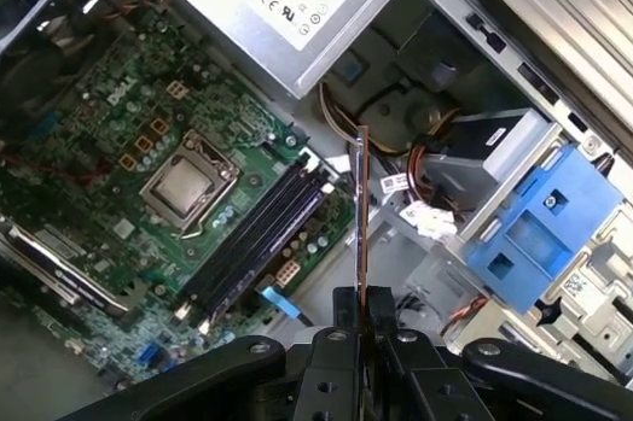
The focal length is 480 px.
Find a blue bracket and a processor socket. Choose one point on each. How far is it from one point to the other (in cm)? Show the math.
Blue bracket: at (558, 206), depth ≈ 24.7 cm
Processor socket: at (196, 176), depth ≈ 37.0 cm
Gap in the image plane ≈ 22.2 cm
Depth gap = 37.0 − 24.7 = 12.3 cm
Total distance = √(gap in the image plane² + depth gap²) = √(22.2² + 12.3²) = 25.4 cm
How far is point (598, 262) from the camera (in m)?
0.26
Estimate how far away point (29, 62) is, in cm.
25.4
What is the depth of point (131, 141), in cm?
36.8
